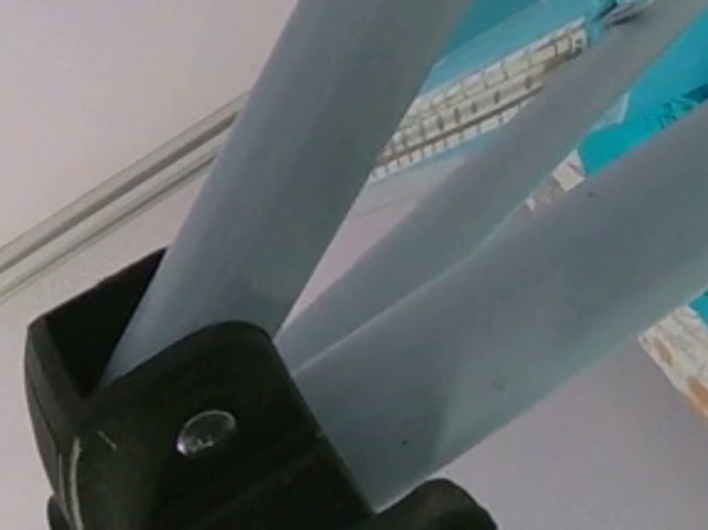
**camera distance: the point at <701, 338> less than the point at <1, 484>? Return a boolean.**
true

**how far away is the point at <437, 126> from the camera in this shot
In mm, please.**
approximately 403 millimeters

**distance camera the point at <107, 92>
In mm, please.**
approximately 802 millimeters

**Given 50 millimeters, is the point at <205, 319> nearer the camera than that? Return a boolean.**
false

